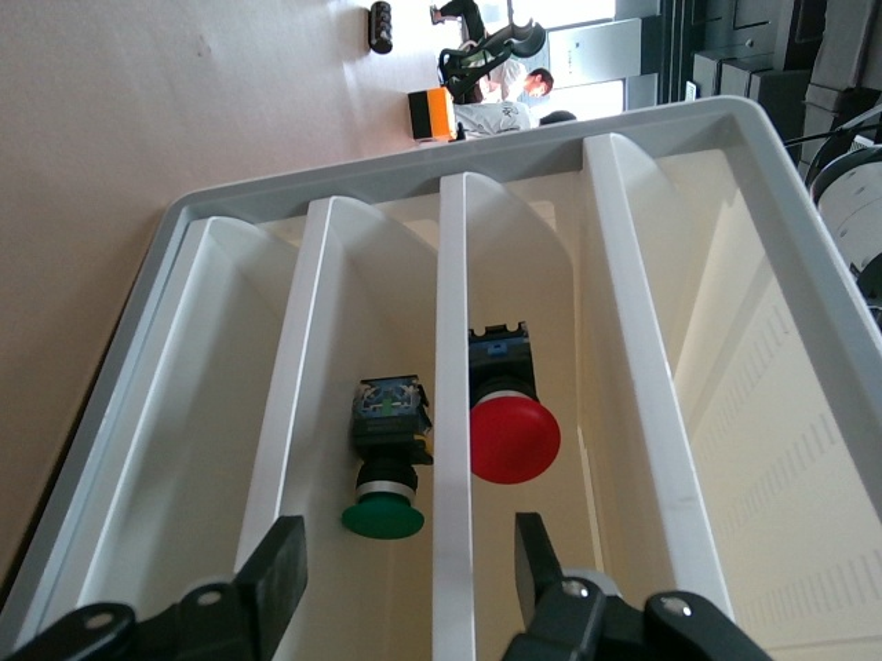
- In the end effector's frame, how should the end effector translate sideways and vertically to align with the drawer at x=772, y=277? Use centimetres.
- 14.1cm to the right / 8.1cm up.
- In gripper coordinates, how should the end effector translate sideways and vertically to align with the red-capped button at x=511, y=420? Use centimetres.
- 3.4cm to the right / 3.0cm up.
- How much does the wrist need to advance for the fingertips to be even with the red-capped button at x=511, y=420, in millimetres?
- 29mm.
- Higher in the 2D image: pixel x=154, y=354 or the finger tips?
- Pixel x=154, y=354.
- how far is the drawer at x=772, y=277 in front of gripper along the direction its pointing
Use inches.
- 2.2in.
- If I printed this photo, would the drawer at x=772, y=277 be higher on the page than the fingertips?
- Yes.
